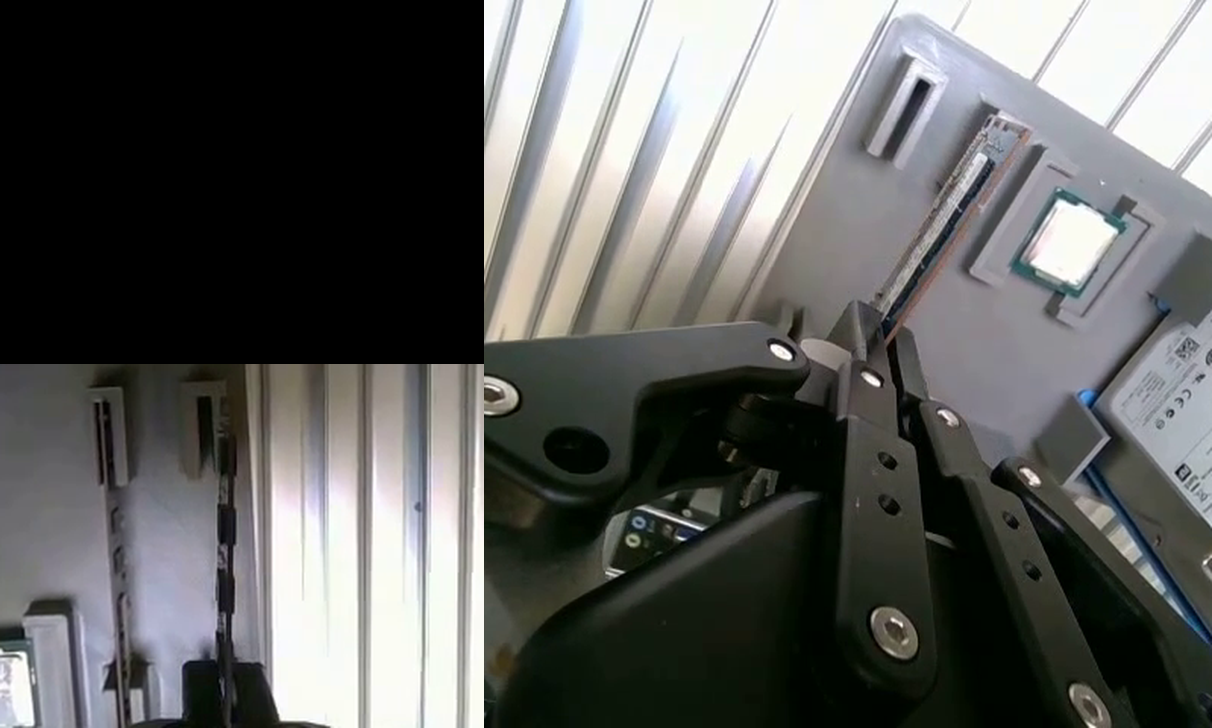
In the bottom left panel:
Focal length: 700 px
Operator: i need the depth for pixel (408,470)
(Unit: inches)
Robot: Along the camera's viewing axis, pixel (408,470) is 10.9 in out.
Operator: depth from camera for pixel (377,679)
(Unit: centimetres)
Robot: The range from the camera to pixel (377,679) is 29.4 cm.
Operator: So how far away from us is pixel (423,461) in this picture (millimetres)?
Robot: In this image, the depth of pixel (423,461) is roughly 276 mm.
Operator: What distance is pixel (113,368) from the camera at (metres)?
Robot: Seen from the camera, pixel (113,368) lies at a depth of 0.255 m.
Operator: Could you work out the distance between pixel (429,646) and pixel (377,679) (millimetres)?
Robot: Pixel (429,646) and pixel (377,679) sit about 25 mm from each other.
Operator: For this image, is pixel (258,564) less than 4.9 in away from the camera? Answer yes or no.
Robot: no
